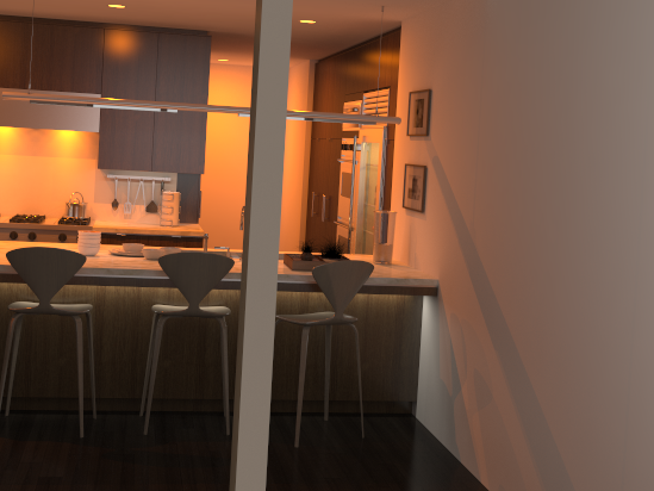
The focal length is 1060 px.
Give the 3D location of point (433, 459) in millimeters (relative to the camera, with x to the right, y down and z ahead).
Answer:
(579, 1163, 5834)

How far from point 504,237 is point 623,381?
1.42 metres

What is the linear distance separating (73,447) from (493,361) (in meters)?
2.26

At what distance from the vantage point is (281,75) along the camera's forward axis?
2.18 metres

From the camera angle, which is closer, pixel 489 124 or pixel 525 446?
pixel 525 446

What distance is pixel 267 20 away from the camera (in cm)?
216

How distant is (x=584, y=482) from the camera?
426 centimetres

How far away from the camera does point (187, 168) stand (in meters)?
8.95

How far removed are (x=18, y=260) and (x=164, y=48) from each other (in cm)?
358

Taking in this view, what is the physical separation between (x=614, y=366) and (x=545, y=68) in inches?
58.3

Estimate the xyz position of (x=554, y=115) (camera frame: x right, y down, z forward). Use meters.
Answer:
(1.01, -0.58, 4.66)

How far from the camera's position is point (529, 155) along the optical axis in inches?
195

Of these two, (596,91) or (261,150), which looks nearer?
(261,150)

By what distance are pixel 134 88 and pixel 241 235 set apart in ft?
14.3

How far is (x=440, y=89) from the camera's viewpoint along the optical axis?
21.1 ft

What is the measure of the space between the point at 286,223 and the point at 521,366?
766 centimetres

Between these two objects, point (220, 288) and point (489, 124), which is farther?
point (220, 288)

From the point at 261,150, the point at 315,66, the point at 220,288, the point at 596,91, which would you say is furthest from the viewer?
the point at 315,66

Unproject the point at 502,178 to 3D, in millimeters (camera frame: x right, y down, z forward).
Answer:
(882, -340, 5299)

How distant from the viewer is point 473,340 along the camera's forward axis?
223 inches

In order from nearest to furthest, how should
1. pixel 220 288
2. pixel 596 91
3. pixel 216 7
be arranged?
pixel 596 91, pixel 220 288, pixel 216 7

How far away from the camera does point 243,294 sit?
2276 mm

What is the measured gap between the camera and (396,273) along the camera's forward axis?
6.51m
